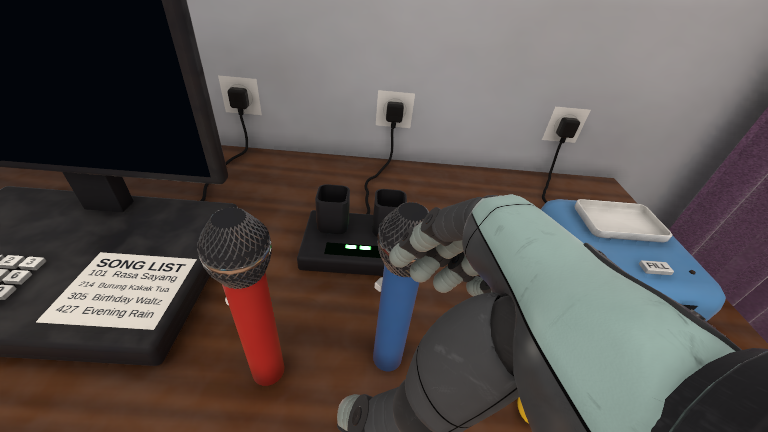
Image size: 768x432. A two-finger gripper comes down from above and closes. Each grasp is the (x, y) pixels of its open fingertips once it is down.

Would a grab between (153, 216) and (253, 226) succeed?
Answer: No

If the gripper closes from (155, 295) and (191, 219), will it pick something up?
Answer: No

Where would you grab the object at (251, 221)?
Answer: [[180, 246], [288, 260]]

